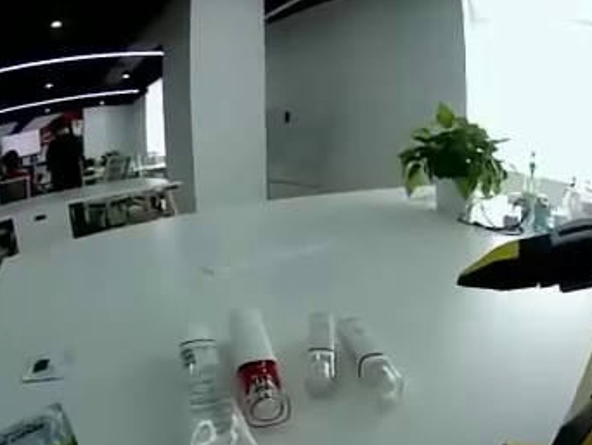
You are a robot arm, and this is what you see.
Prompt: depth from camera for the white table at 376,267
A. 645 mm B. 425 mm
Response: A.

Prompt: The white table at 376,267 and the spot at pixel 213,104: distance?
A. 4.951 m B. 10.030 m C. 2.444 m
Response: C.

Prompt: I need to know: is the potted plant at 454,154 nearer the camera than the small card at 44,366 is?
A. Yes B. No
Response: B.

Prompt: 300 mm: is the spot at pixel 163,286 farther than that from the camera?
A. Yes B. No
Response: A.

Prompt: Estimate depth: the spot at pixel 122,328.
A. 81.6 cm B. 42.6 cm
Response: B.

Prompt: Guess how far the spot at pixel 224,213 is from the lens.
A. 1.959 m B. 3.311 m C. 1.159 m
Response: C.

